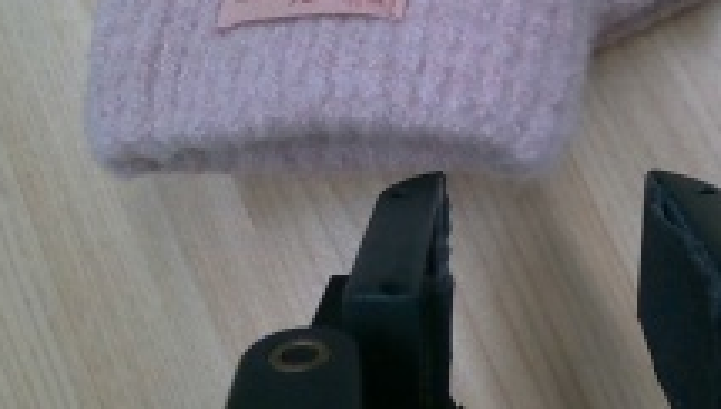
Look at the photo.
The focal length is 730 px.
Operator: Guess how far the pink cuff at pixel column 330, row 48 is from the lens. No need to be exact.
Robot: 11 cm
Operator: distance camera pixel column 692, row 202
No need to be exact.
Robot: 8 cm
